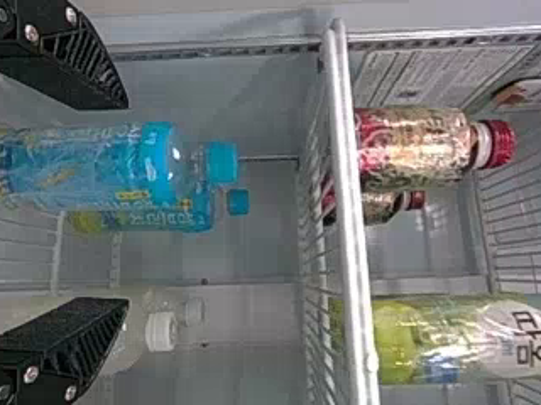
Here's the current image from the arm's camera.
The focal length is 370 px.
<question>If a line-scan sensor read this frame column by column starting from the right edge, which would it capture first, the blue-capped bottle at (122, 166) or the cap at (222, 156)?</question>
<answer>The cap.</answer>
<question>To centre the blue-capped bottle at (122, 166), which direction would be counterproductive to pan, left or right?</question>
<answer>Right.</answer>
